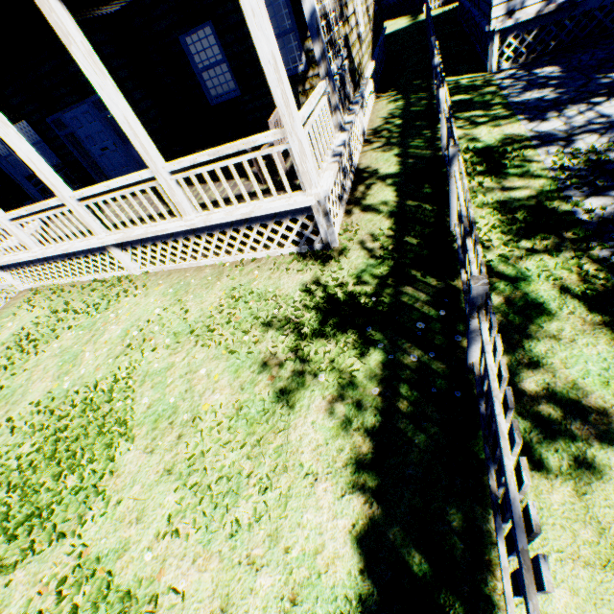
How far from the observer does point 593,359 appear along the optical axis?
2943mm

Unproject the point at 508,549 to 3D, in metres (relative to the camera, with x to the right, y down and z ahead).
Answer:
(1.28, 1.54, 1.95)

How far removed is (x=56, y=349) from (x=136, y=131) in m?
4.69

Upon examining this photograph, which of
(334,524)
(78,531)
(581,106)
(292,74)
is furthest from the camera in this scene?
(292,74)

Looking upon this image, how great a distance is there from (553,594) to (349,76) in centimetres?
947

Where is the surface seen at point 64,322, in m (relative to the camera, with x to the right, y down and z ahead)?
(-5.52, 0.36, 6.99)

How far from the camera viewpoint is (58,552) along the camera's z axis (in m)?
3.38

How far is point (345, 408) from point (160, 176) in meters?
4.76

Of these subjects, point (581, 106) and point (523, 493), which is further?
point (581, 106)

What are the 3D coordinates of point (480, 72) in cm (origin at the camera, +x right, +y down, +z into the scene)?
(523, -708, 927)

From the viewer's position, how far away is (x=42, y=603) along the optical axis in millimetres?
3066

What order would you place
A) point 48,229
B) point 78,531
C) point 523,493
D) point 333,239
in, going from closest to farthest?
1. point 523,493
2. point 78,531
3. point 333,239
4. point 48,229

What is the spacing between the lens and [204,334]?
5035 millimetres

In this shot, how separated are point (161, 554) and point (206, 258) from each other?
5.18 m

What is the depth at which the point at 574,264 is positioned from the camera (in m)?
3.69

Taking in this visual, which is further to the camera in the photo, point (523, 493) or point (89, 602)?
point (89, 602)

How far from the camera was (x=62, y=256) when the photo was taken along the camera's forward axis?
25.4 ft

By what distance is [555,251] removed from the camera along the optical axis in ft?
12.6

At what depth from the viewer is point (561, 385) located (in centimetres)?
288

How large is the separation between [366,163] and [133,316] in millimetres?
6338

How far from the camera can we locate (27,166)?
40.0ft

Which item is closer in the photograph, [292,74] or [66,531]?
[66,531]

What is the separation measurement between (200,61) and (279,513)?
2158 centimetres
